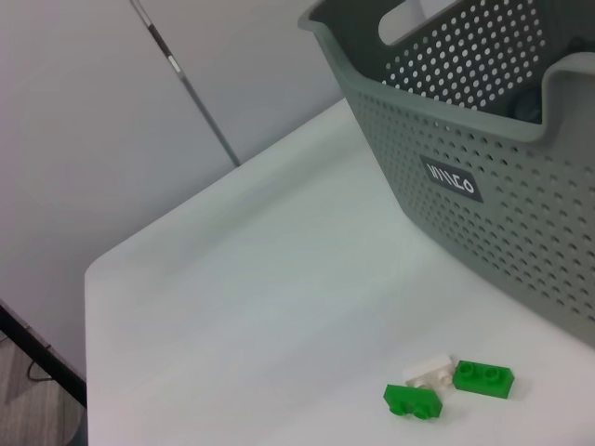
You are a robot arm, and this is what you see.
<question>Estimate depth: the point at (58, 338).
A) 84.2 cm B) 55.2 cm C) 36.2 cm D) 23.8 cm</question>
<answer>A</answer>
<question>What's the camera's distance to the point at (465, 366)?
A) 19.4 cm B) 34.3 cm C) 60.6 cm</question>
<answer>B</answer>
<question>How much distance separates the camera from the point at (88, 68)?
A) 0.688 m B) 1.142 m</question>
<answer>A</answer>
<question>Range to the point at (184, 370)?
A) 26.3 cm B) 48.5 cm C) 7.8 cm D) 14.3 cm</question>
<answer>B</answer>
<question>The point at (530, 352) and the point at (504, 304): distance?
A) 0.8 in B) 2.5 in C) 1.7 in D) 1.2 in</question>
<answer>C</answer>
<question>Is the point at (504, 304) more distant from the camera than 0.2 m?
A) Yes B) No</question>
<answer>A</answer>
